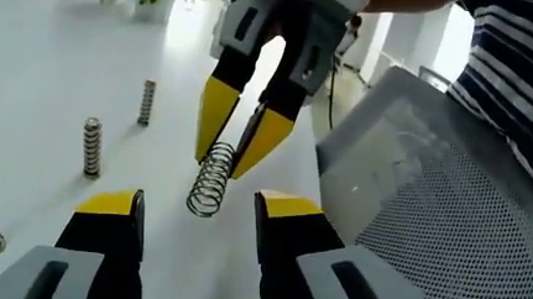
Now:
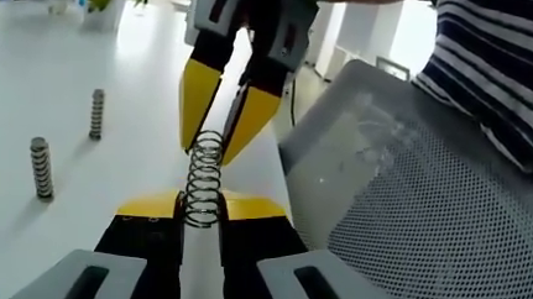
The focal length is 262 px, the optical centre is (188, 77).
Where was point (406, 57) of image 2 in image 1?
[449, 69]
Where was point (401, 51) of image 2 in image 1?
[445, 63]
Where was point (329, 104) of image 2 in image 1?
[367, 111]
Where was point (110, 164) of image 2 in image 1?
[156, 150]
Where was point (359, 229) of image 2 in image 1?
[382, 235]
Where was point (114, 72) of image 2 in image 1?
[163, 63]
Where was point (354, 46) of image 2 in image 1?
[399, 52]
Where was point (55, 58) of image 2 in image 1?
[105, 47]
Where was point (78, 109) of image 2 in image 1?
[127, 96]
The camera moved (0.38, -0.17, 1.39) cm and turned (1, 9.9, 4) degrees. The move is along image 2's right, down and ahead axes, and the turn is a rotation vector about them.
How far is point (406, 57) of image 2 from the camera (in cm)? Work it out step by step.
Match in image 1: (449, 69)
Lens distortion: too large to triangulate
Depth by eye ≈ 268.4 cm
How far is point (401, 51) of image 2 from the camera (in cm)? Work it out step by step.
Match in image 1: (445, 63)
Lens distortion: too large to triangulate
Depth by eye ≈ 277.6 cm
